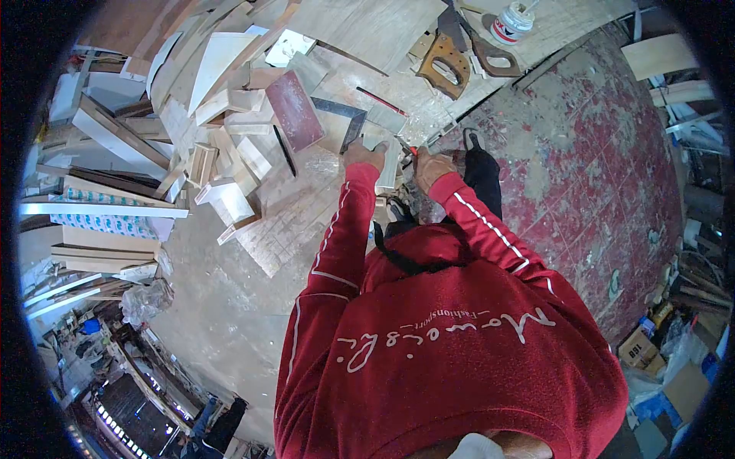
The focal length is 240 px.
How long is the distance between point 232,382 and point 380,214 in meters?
2.72

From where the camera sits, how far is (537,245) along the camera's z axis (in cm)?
114.3

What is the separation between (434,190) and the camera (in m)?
0.41

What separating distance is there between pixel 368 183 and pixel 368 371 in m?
0.31

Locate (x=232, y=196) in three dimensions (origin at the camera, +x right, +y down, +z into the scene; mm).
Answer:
(-417, -117, 564)

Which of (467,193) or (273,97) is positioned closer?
(467,193)

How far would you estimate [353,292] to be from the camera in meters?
0.35

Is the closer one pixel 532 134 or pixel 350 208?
pixel 350 208

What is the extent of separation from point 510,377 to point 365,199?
34.3 cm

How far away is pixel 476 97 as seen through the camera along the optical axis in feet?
1.49

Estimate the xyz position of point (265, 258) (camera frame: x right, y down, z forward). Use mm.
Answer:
(-334, 61, 629)

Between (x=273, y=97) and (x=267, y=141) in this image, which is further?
(x=267, y=141)

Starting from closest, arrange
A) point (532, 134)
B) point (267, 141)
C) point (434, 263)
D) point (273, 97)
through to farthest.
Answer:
point (434, 263)
point (273, 97)
point (267, 141)
point (532, 134)

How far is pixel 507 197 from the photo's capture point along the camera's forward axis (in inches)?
43.49

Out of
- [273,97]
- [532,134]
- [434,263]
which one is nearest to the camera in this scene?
[434,263]

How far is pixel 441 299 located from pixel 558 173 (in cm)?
128.1

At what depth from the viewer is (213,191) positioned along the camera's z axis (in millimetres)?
566

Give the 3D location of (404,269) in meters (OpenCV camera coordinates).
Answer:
(0.041, 0.054, 0.397)

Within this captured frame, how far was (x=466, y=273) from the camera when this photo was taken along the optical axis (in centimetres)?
31.5

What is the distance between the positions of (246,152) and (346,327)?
0.53 m

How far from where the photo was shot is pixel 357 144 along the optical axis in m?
0.42

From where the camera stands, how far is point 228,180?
55.7 cm

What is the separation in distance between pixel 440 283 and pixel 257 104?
0.61 m
